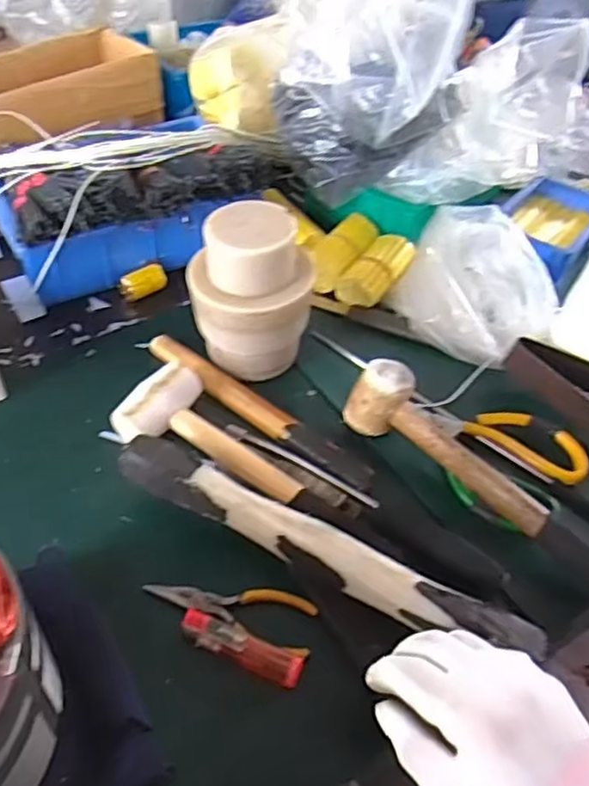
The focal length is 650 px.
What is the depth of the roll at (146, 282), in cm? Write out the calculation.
Edge pixels: (120, 292), (166, 272)
True size ≈ 5.5 cm
Size in the image = √((166 - 120)² + (292 - 272)²) = 50 px
Depth = focal length × true size / size in the image = 650 × 5.5 / 50 = 71.5 cm
